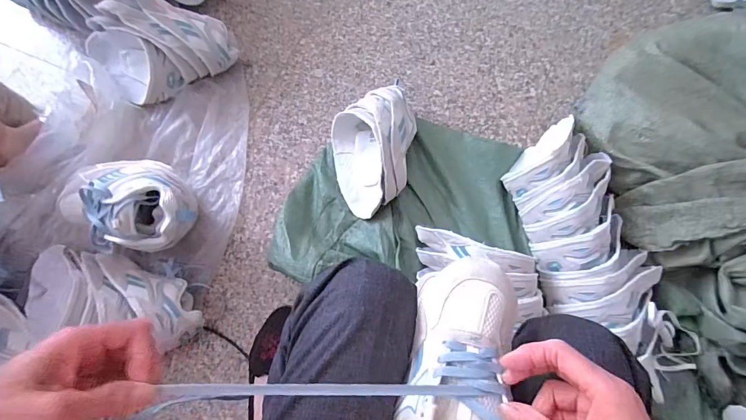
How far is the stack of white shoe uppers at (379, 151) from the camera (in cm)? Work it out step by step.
Edges: (372, 89), (371, 218)
True size ≈ 26.6 cm
Size in the image = √((372 - 371)² + (218 - 89)²) = 129 px
Focal length ≈ 380 px
Depth = focal length × true size / size in the image = 380 × 26.6 / 129 = 78.4 cm
